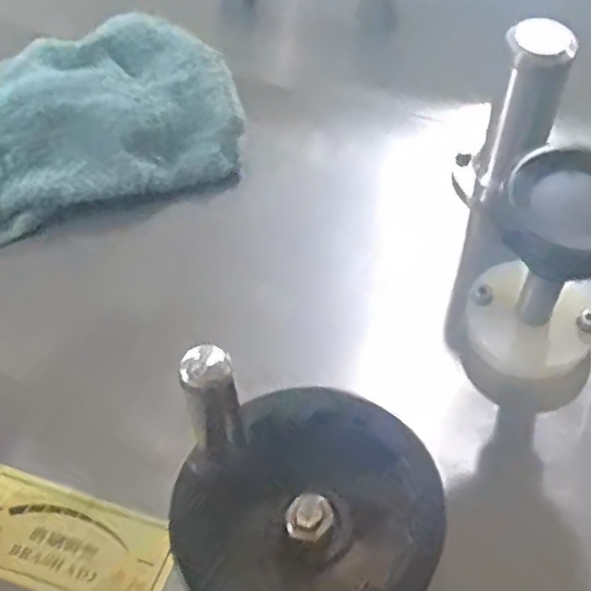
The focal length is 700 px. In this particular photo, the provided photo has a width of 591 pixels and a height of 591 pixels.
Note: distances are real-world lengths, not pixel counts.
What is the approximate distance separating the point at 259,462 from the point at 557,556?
15.9 centimetres

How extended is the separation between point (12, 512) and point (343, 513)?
0.602ft

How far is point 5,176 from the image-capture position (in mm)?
449

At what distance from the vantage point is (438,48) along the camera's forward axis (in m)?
0.593

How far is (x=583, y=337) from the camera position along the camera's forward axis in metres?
0.375

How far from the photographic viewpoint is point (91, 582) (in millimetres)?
327

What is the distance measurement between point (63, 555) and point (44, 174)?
0.231m

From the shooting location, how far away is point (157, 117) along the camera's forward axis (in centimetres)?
46.1

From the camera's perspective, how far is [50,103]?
1.490 ft

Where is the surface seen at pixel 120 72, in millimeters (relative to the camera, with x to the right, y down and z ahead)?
(-109, -141, 472)

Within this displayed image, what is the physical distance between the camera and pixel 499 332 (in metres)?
0.382

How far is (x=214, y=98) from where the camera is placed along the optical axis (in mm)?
474

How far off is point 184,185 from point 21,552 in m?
0.240

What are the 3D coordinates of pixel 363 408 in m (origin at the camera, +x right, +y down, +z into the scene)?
(0.028, 0.045, 0.269)

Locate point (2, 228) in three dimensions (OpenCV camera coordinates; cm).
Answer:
(-17.5, -3.9, 44.7)

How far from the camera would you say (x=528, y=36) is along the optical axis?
387mm

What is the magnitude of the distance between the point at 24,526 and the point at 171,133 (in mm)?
251
